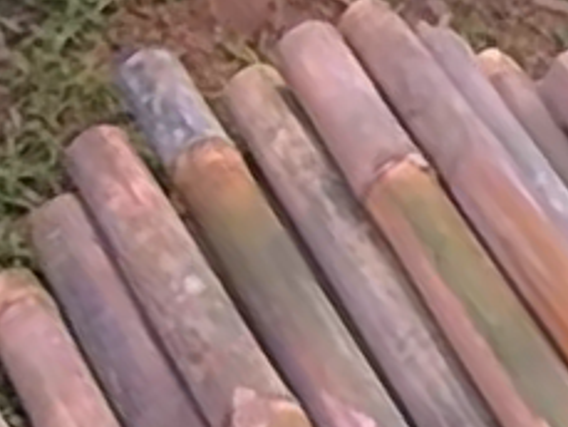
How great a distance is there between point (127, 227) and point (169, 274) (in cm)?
7.0

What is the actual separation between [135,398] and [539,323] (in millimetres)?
315

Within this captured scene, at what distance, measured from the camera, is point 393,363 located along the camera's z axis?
3.324 feet

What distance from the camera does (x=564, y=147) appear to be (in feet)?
3.762

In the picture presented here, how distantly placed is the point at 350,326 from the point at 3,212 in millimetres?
426

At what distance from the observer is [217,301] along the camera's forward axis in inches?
41.75

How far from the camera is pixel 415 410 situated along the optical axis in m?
0.984

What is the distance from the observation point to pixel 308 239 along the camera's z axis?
110.8 cm

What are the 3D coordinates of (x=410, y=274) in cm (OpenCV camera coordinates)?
(9.3, 4.5, 104.1)

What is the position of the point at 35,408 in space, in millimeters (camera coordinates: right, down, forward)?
(-191, 150, 1085)

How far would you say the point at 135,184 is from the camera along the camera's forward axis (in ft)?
3.824

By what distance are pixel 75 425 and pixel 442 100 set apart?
14.81 inches

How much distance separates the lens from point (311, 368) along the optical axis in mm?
1005

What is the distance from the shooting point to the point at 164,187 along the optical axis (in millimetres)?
1212

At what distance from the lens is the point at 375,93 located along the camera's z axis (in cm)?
114.1

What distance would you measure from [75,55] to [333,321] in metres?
0.551

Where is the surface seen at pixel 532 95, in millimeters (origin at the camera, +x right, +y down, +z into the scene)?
(212, -100, 1216)
